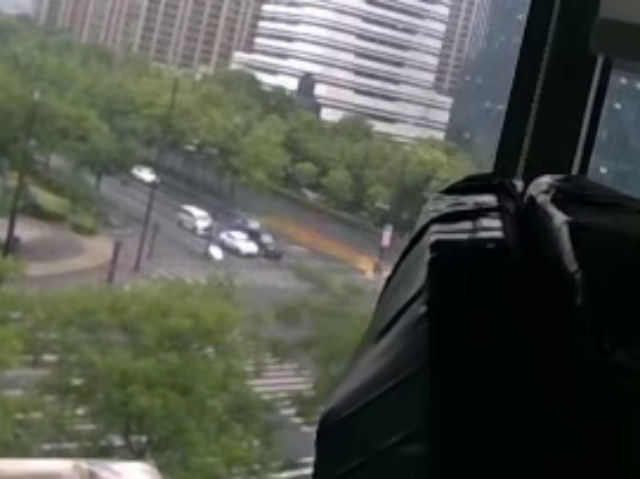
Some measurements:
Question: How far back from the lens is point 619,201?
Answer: 8.4 cm

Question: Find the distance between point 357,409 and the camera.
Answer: 6.6 cm

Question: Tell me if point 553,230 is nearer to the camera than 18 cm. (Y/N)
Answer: Y

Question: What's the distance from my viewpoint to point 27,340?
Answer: 92.6 cm

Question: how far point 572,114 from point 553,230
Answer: 52.0 cm

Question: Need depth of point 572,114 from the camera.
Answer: 57.1 cm

